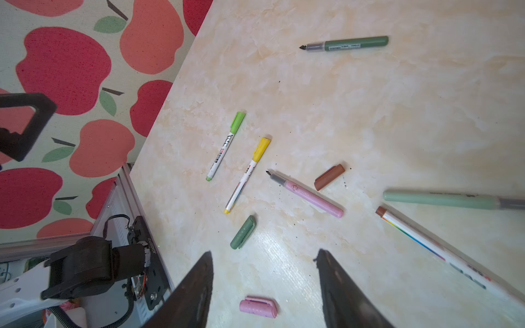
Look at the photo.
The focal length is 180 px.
Input: Horizontally speaking, is the yellow cap near (265,141) between the dark green pen near (376,41) and the right edge of the image?
Output: No.
Input: To slide the dark green pen near (376,41) horizontally in the image until it touches the yellow cap near (265,141), which way does the dark green pen near (376,41) move, right or left?
Output: Left.
Input: If a divider is placed between the lime-capped pen near (239,116) and the brown cap near (336,171), on which side of it in the image does the brown cap near (336,171) end up, left or right?
Output: Right.
Input: To close the horizontal gap between the pink pen near (305,194) and the gripper by moving only the gripper, should it be shifted left or right?
Output: Right.
